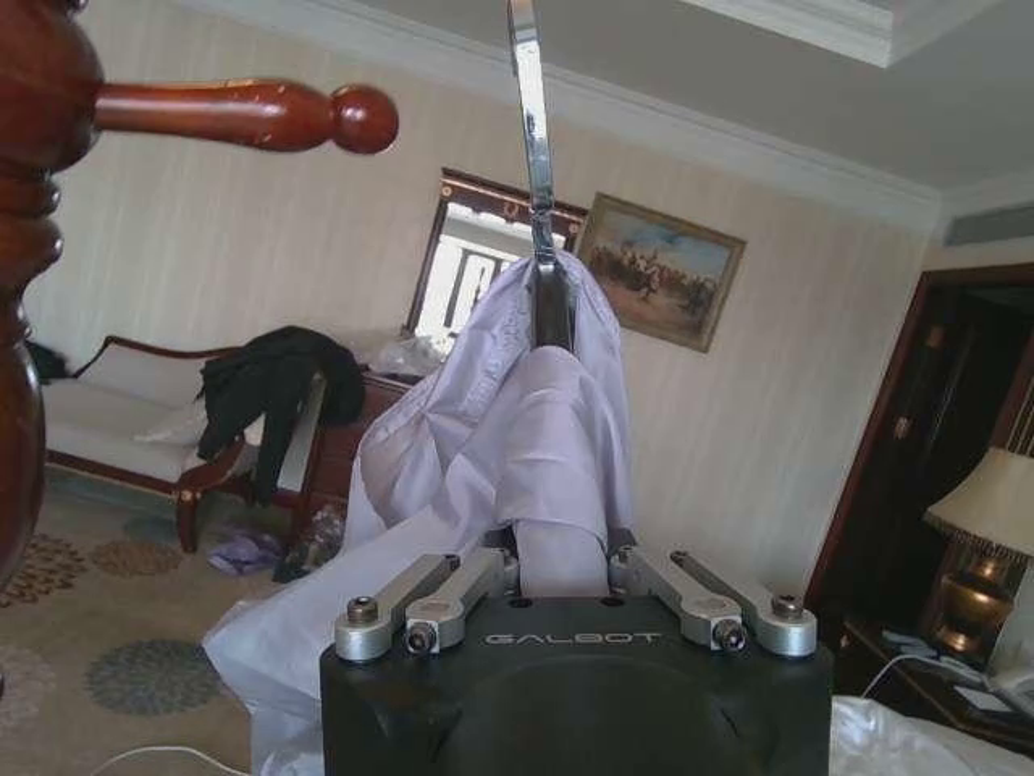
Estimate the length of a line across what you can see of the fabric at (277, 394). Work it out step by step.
Real span ~ 69.4 cm
Opposite edges: (209, 460), (332, 341)
Apparent span = sqrt((332 - 209)**2 + (460 - 341)**2) = 171 px
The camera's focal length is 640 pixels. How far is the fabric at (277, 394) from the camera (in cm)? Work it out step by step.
Distance from the camera = focal length * real span / apparent span = 640 * 69.4 / 171 = 259.7 cm
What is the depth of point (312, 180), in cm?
316.7
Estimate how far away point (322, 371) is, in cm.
265.7
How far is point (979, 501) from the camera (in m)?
2.142
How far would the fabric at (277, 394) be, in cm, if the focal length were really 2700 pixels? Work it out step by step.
Distance from the camera = focal length * real span / apparent span = 2700 * 69.4 / 171 = 1095.8 cm
